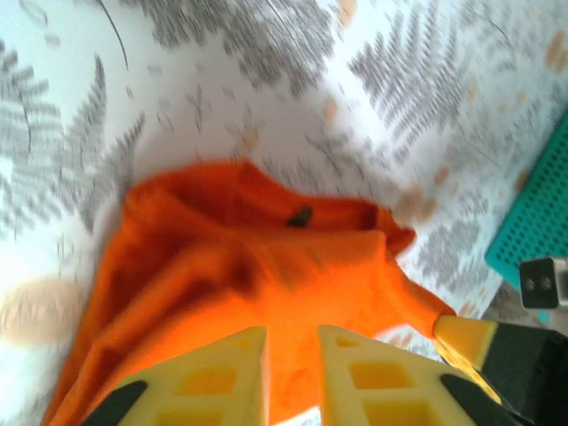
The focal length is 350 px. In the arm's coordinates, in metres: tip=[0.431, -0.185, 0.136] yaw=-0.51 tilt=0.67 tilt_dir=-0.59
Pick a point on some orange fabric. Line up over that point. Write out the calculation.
Orange fabric: at (204, 262)
Where the gripper would land: (158, 208)
Error right in the image ≈ 0.013 m
Error up in the image ≈ -0.029 m
Image right, in the arm's axes = (cos(yaw), sin(yaw)) = (cos(-0.51), sin(-0.51)) = (0.873, -0.488)
Image up, in the arm's axes = (-sin(yaw), cos(yaw)) = (0.488, 0.873)
Move = error right · image right + error up · image up = 0.013 · (0.873, -0.488) + (-0.029) · (0.488, 0.873) = (-0.003, -0.032) m
New position = tip + move = (0.431, -0.185) + (-0.003, -0.032) = (0.428, -0.217) m
Distance to move = √((-0.003)² + (-0.032)²) = 0.032 m
Lined up already (within 0.02 m)? 0.032 ≥ 0.02, so no
